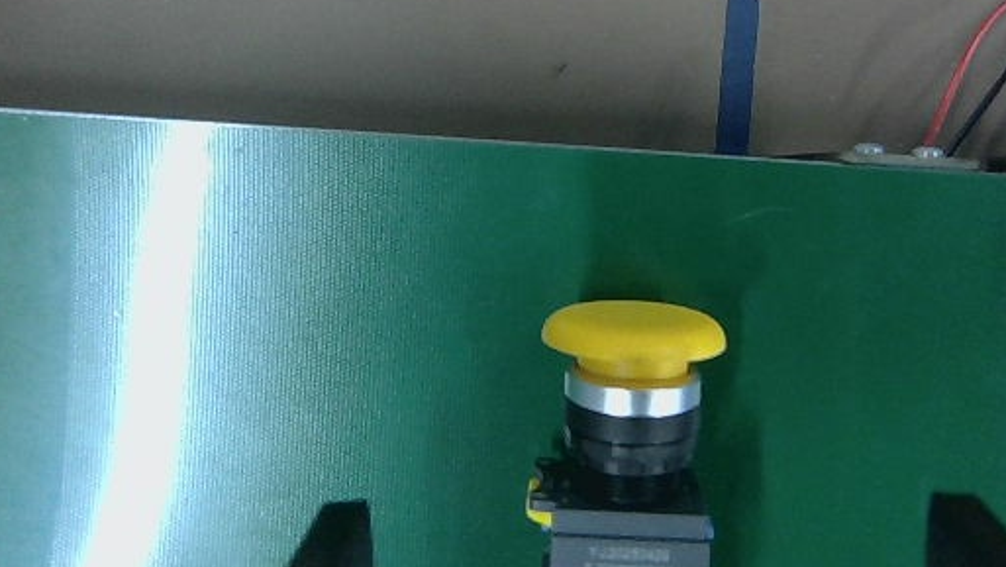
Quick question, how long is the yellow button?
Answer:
39 mm
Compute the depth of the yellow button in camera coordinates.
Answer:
194 mm
